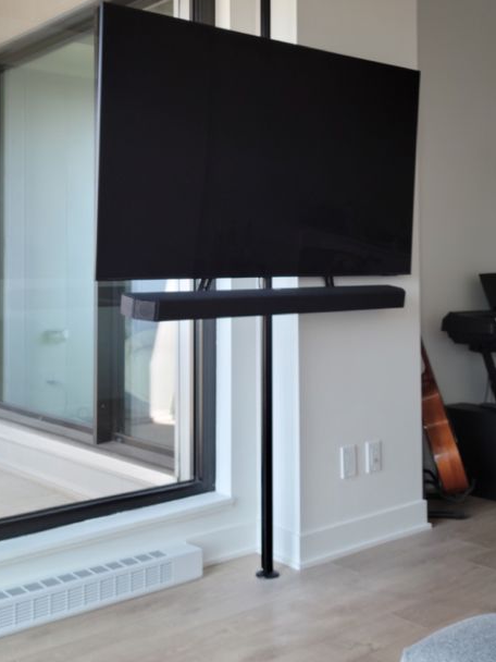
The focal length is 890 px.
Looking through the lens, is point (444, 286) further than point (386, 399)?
Yes

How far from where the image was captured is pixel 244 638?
8.99 ft

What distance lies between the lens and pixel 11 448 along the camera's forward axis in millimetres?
3127

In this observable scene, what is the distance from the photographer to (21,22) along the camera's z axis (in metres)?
3.02

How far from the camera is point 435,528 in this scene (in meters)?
3.84

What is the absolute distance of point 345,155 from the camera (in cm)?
317

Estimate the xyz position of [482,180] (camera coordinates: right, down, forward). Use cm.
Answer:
(127, -81, 474)

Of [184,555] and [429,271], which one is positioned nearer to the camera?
[184,555]

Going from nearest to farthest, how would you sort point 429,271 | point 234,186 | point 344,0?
1. point 234,186
2. point 344,0
3. point 429,271

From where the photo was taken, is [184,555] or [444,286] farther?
[444,286]

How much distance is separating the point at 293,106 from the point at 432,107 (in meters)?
1.67

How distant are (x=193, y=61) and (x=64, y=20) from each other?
2.20 ft

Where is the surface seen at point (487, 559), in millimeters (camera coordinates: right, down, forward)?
(907, 857, 3434)

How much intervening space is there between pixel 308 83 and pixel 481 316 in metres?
1.75

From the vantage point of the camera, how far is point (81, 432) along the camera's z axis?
3301 millimetres

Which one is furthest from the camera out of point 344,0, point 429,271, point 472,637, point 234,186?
point 429,271

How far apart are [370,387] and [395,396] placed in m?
0.16

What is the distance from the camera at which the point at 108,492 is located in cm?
331

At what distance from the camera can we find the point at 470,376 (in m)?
4.68

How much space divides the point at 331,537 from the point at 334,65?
176 cm

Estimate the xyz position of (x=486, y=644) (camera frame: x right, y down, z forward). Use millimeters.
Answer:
(404, 526, 1547)

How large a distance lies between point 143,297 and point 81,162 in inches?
27.7

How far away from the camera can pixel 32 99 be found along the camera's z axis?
310 cm
